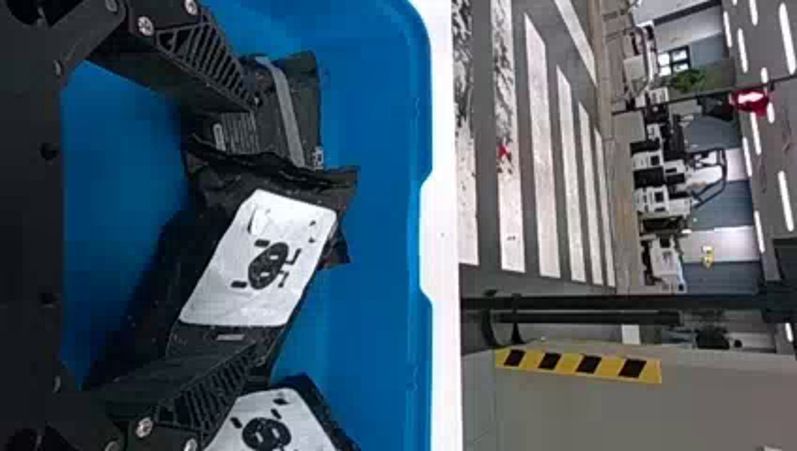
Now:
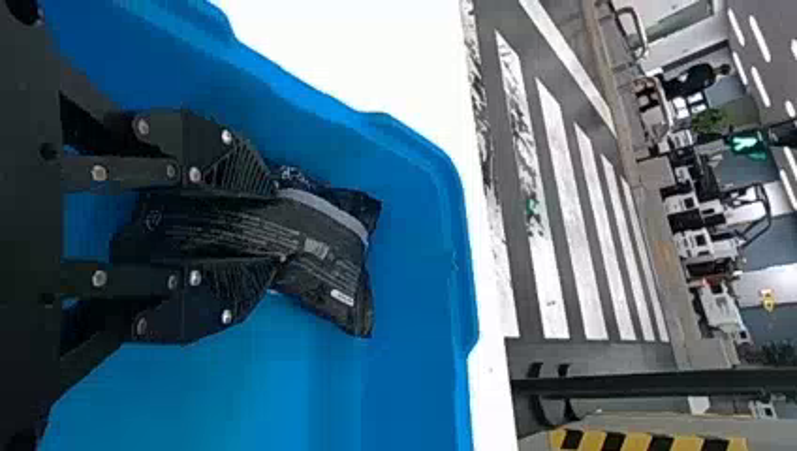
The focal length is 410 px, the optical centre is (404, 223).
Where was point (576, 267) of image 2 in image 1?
[539, 208]
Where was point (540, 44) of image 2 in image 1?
out of view
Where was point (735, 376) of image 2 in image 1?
[660, 300]
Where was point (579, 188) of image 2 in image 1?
[553, 133]
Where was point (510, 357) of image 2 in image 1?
[467, 282]
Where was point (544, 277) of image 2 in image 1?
[508, 213]
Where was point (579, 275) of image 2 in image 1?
[542, 215]
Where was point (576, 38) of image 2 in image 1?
out of view
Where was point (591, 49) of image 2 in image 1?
out of view
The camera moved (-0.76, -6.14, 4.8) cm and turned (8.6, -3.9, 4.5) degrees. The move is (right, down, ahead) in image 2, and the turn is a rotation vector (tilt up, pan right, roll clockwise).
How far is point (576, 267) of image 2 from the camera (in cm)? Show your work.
Same point in image 1: (539, 208)
Lens distortion: small
With the camera's turn undone = (539, 208) rotated by (-8.6, 3.9, -4.5) degrees = (572, 258)
Parallax in y = 258 - 267 = -9 px, too small to triangulate
Depth by eye ≈ 281.6 cm
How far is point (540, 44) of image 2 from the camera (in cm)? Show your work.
Same point in image 1: out of view, so can't triangulate
Depth by eye ≈ 363.3 cm
